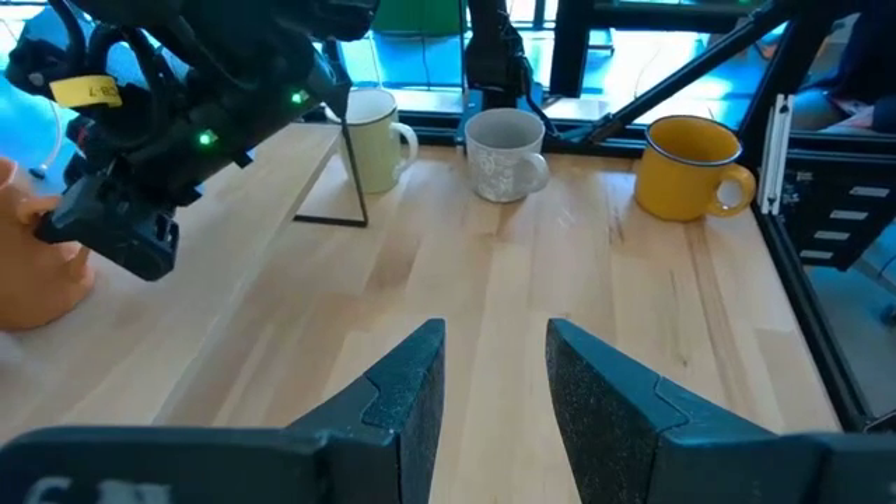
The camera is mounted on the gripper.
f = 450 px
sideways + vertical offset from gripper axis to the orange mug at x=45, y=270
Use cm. 29.3 centimeters left, 6.0 centimeters down.
